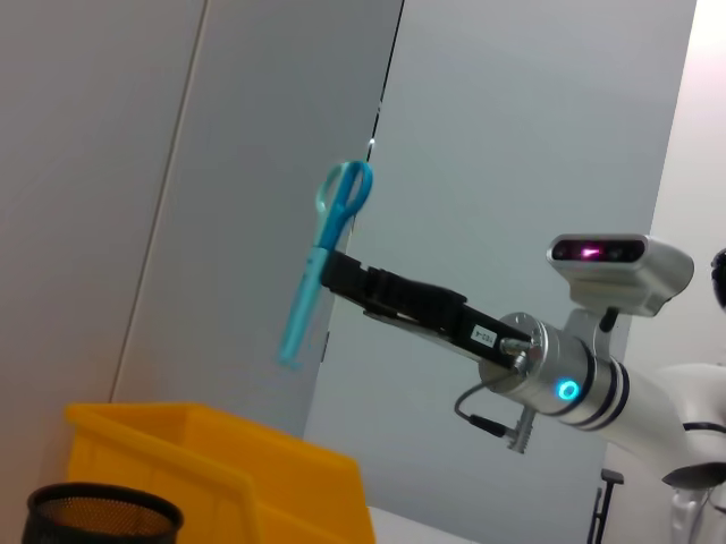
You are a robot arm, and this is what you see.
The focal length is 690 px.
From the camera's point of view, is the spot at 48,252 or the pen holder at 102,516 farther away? The spot at 48,252.
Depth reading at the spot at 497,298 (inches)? 36.6 inches.
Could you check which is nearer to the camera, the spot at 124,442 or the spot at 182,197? The spot at 124,442.
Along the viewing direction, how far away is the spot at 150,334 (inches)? 24.5 inches.
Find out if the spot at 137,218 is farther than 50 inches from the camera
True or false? False.
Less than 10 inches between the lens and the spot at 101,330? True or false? False.
